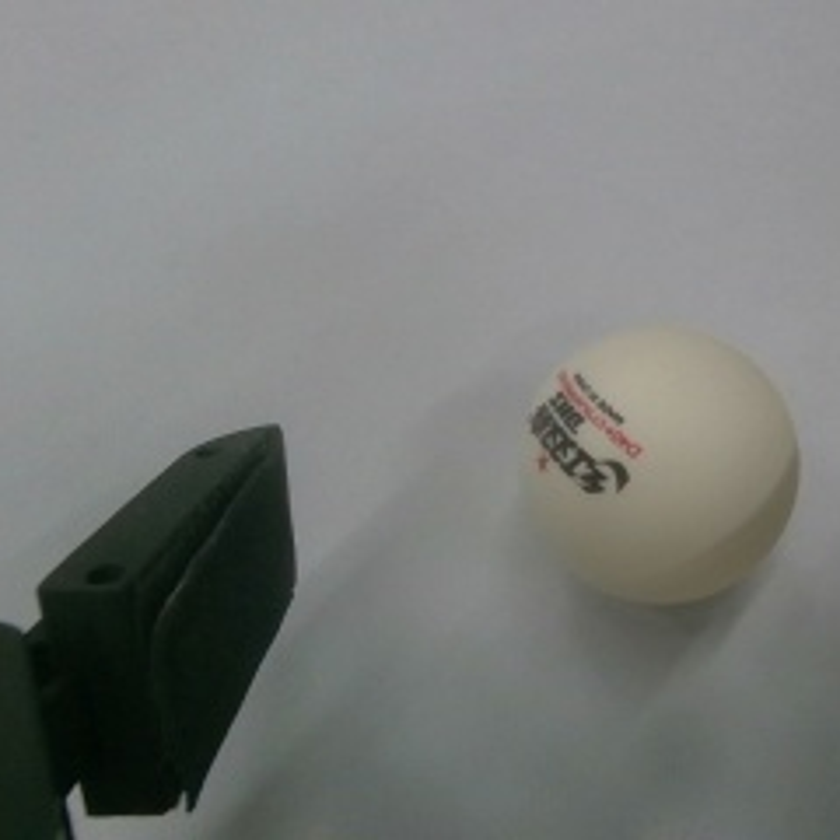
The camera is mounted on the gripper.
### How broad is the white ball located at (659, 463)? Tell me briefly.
Around 3.6 cm across.

